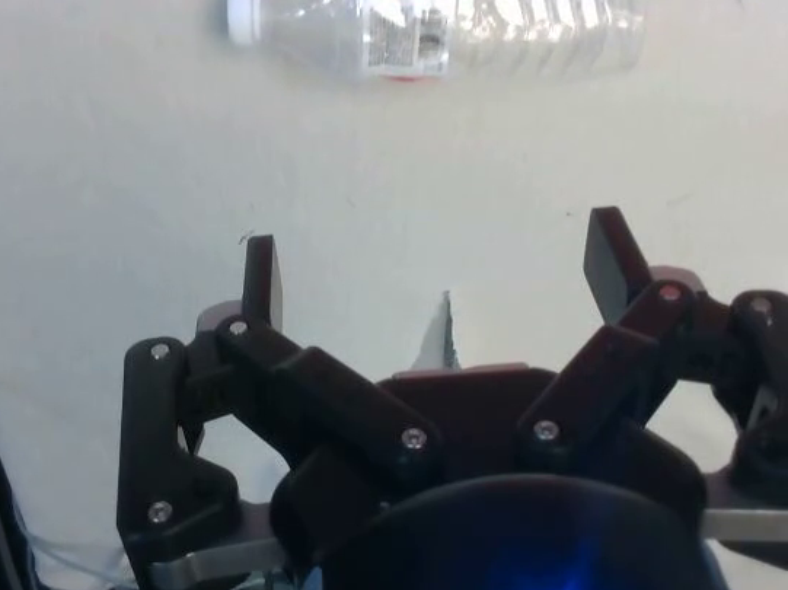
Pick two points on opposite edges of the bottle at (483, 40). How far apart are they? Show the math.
Real size ≈ 23.3 cm
Edges: (232, 40), (641, 40)
Size in the image = 641 − 232 = 409 px
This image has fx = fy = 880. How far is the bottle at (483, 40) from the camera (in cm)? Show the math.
Depth = focal length × real size ÷ size in the image = 880 × 23.3 ÷ 409 = 50.1 cm
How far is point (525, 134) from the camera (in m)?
0.578
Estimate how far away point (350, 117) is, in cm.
56.8
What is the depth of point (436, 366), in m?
0.707
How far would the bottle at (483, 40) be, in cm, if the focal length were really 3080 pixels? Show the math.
Depth = focal length × real size ÷ size in the image = 3080 × 23.3 ÷ 409 = 175.5 cm
